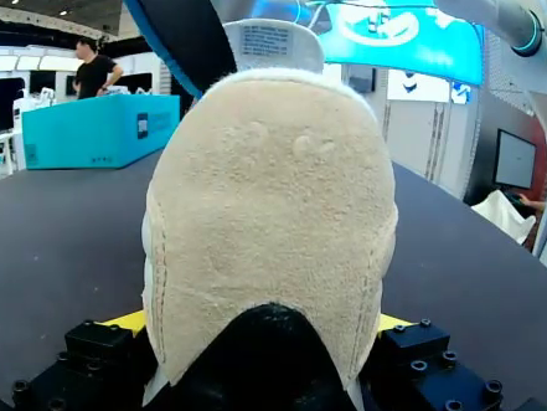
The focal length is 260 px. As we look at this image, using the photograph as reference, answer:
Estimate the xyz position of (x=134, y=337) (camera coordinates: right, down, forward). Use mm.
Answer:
(-45, 43, 70)

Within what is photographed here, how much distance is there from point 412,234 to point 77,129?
1.897ft

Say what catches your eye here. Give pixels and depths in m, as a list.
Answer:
- shoe (268, 229): 0.059 m

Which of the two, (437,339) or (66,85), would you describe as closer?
(437,339)

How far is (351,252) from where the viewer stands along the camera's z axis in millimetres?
61

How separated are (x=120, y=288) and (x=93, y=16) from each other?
8.36 m

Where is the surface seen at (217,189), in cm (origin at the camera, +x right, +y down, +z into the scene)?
(-1.3, -0.4, 6.0)

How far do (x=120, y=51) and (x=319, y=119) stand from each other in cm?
799.1

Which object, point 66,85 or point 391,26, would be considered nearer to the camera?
point 391,26

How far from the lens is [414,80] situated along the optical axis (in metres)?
3.48

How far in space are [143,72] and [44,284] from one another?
7.06 m

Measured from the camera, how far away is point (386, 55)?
1.22 m

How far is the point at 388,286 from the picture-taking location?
18.0cm

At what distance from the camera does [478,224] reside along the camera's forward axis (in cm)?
31.3

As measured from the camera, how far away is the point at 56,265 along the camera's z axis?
15.6 centimetres

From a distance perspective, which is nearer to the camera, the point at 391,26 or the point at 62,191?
the point at 62,191

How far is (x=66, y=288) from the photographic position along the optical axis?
13.6cm

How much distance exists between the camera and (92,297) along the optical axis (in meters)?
0.14
